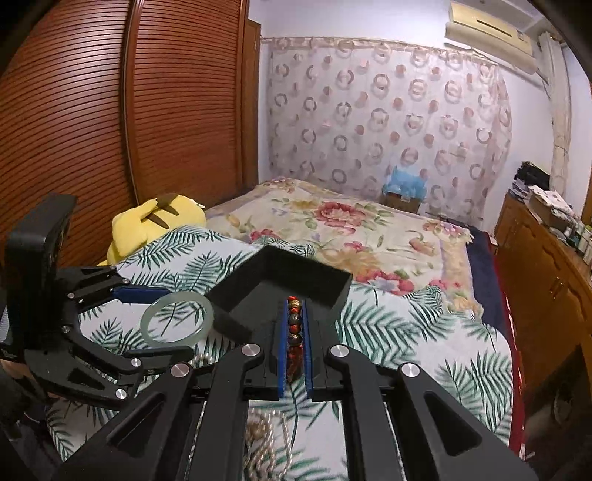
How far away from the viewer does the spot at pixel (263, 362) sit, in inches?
3.0 inches
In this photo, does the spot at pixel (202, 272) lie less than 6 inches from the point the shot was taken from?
No
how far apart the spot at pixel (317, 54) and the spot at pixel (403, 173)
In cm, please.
136.7 centimetres
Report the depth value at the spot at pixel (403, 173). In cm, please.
176.2 centimetres
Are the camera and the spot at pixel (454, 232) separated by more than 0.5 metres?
Yes
